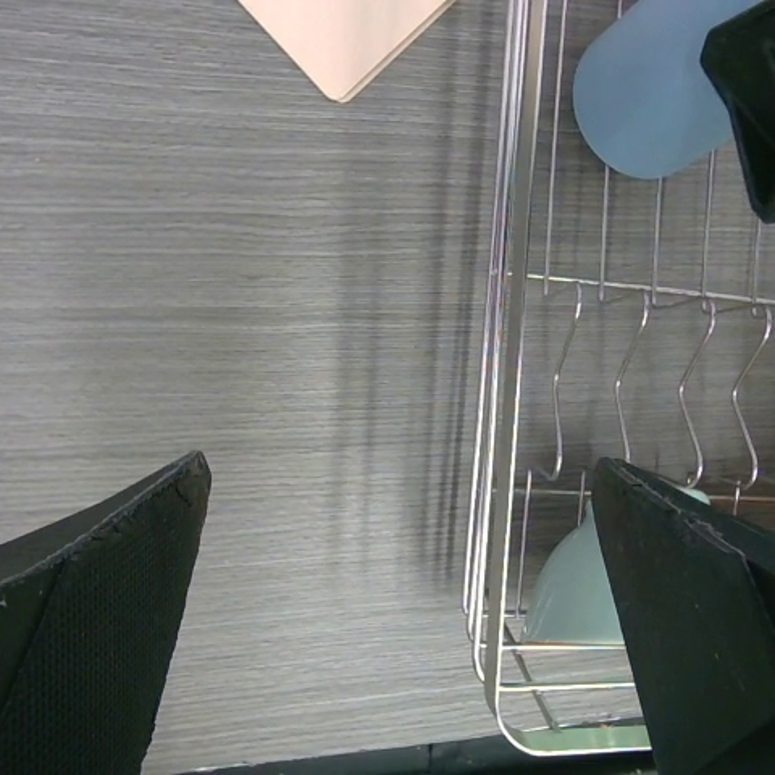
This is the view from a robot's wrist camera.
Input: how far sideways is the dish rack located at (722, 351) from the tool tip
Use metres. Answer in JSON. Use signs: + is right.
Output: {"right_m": 0.179}
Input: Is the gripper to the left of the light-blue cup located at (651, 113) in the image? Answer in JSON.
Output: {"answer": true}
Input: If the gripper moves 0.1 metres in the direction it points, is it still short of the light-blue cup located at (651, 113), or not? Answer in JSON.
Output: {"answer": true}
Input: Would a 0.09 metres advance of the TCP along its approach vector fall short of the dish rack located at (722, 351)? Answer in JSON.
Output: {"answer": true}
